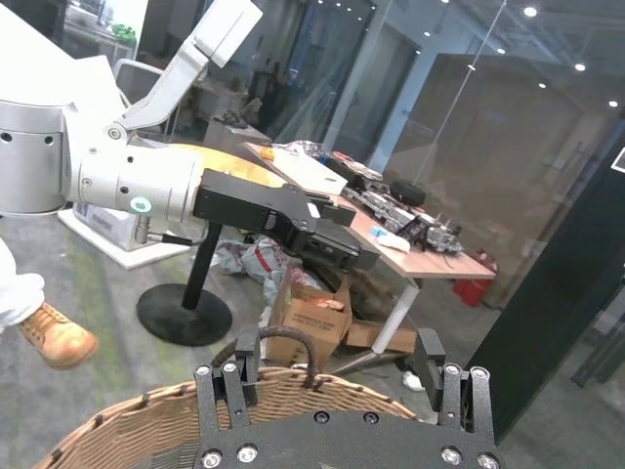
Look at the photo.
1. Check whether the point at (553, 372) lies at a greater depth than the point at (268, 167). Reply YES or NO.
NO
2. Need the farther of the point at (560, 279) and the point at (33, 356) from the camera.
the point at (560, 279)
3. I'd like the distance from the camera to the point at (323, 357). [metres]
roughly 1.73m
